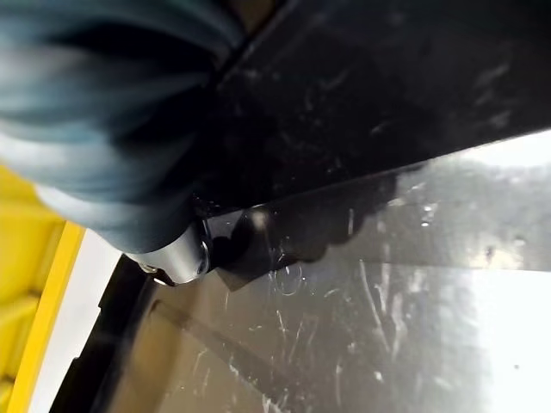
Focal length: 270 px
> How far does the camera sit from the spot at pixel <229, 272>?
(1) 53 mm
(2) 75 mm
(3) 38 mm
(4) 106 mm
4
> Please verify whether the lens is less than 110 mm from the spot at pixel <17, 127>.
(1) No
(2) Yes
2
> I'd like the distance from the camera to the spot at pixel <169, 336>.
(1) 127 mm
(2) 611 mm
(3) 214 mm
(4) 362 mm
1
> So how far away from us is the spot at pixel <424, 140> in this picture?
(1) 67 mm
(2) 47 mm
1
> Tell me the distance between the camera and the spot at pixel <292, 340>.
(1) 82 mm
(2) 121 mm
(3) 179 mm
1
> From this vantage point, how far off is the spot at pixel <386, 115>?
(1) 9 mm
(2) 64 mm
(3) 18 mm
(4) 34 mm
2
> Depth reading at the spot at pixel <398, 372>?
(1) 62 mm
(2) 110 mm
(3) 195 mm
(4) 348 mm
1
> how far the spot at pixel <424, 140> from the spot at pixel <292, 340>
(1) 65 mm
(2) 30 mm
1
